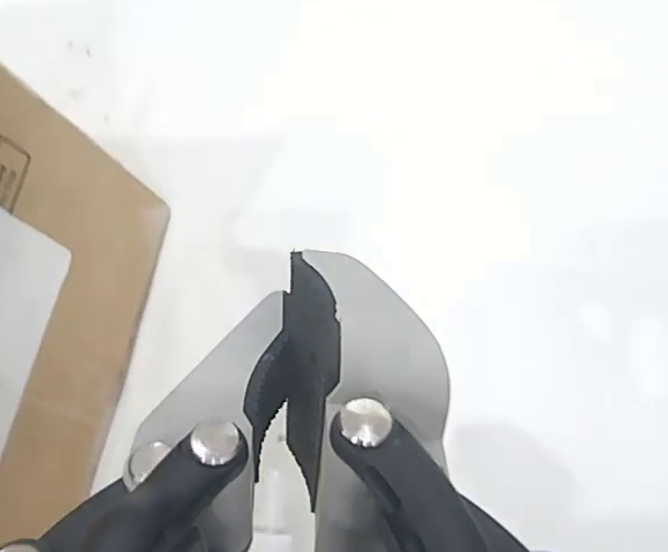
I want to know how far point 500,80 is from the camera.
11.2 in.
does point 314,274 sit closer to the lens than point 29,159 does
Yes.
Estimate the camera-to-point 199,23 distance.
13.8 in.
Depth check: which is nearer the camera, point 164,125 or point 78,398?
Point 78,398.
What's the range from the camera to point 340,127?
11.8 in.
